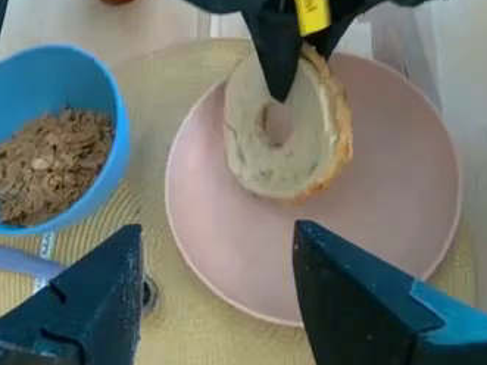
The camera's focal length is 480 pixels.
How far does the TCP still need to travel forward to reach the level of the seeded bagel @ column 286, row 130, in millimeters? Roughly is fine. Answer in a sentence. The seeded bagel @ column 286, row 130 lies ahead of the gripper tips, along the gripper axis, by 218 mm.
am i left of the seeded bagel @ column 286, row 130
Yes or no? Yes
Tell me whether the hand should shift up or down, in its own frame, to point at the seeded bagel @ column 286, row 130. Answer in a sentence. To aim directly at the seeded bagel @ column 286, row 130, the end effector must shift, in its own frame, down.
